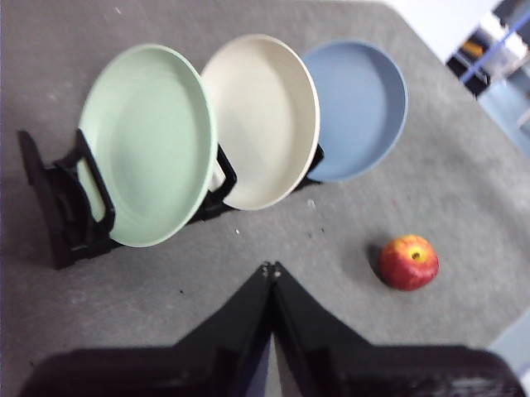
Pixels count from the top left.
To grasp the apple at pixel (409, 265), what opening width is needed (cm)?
~7.8 cm

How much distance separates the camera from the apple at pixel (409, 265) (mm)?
~485 mm

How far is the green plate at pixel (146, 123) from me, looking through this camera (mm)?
~408 mm

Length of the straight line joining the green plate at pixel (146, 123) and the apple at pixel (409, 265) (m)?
~0.363 m

